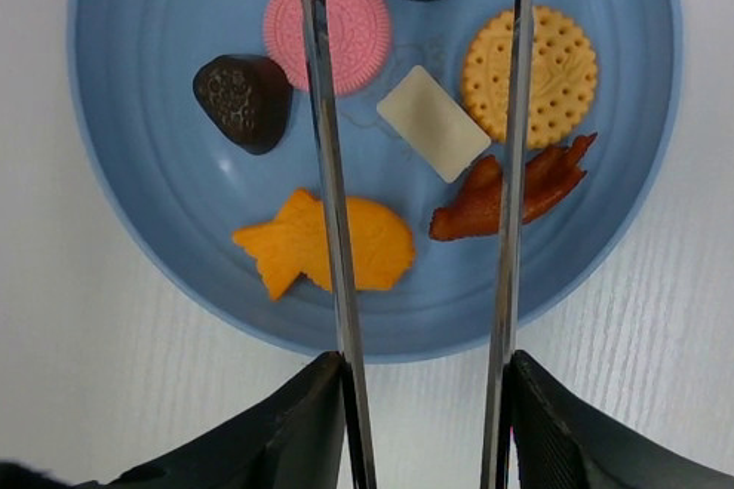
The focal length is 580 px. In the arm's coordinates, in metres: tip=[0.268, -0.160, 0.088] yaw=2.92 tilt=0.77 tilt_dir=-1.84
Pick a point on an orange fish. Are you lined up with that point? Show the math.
Orange fish: at (288, 245)
Going straight down, the gripper lands at: (418, 327)
Offset right in the image: about -0.045 m
Offset up in the image: about 0.030 m
Image right, in the arm's axes = (cos(yaw), sin(yaw)) = (cos(2.92), sin(2.92)) = (-0.976, 0.220)
Image up, in the arm's axes = (-sin(yaw), cos(yaw)) = (-0.220, -0.976)
Move = offset right * image right + offset up * image up = -0.045 * (-0.976, 0.220) + 0.030 * (-0.220, -0.976) = (0.037, -0.039) m
Target = tip + move = (0.268, -0.160) + (0.037, -0.039) = (0.305, -0.199) m
Length of the move = sqrt(0.037^2 + (-0.039)^2) = 0.054 m
Lined up (within 0.02 m)? 0.054 >= 0.02, so no
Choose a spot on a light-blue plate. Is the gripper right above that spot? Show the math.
Light-blue plate: at (160, 2)
Going straight down, the gripper lands at: (418, 327)
Offset right in the image: about -0.087 m
Offset up in the image: about 0.115 m
Image right, in the arm's axes = (cos(yaw), sin(yaw)) = (cos(2.92), sin(2.92)) = (-0.976, 0.220)
Image up, in the arm's axes = (-sin(yaw), cos(yaw)) = (-0.220, -0.976)
Move = offset right * image right + offset up * image up = -0.087 * (-0.976, 0.220) + 0.115 * (-0.220, -0.976) = (0.060, -0.131) m
Target = tip + move = (0.268, -0.160) + (0.060, -0.131) = (0.328, -0.291) m
Length of the move = sqrt(0.060^2 + (-0.131)^2) = 0.144 m
Lined up (within 0.02 m)? 0.144 >= 0.02, so no
